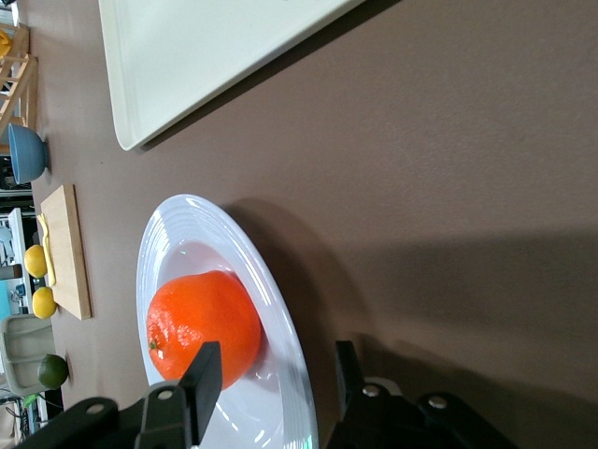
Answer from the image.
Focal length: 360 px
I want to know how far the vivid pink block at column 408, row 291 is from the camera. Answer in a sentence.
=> I can't see the vivid pink block here.
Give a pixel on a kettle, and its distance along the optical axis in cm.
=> There isn't a kettle in this view.
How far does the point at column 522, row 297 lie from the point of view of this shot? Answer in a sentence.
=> The z-distance from the camera to the point at column 522, row 297 is 12.0 centimeters.
